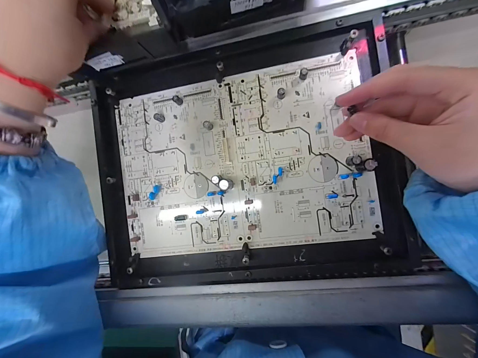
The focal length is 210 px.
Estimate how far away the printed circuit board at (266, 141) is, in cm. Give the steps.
Edge pixels: (121, 170), (369, 144)
Real size ≈ 27.7 cm
Size in pixels = sqrt((369 - 121)^2 + (170 - 144)^2) = 249 px
Depth = focal length * real size / size in pixels = 210 * 27.7 / 249 = 23.4 cm
